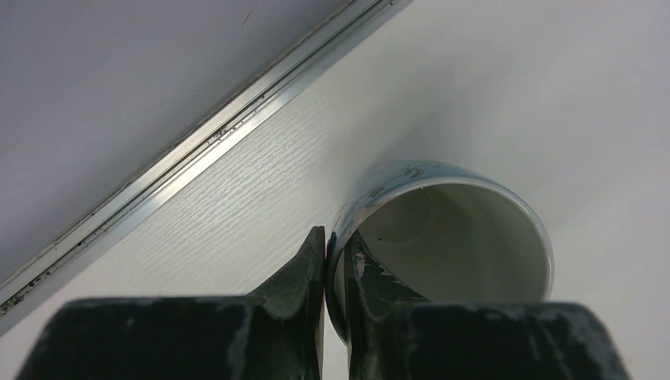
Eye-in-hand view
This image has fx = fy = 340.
fingertips to the mug under 3cm?
A) Yes B) No

B

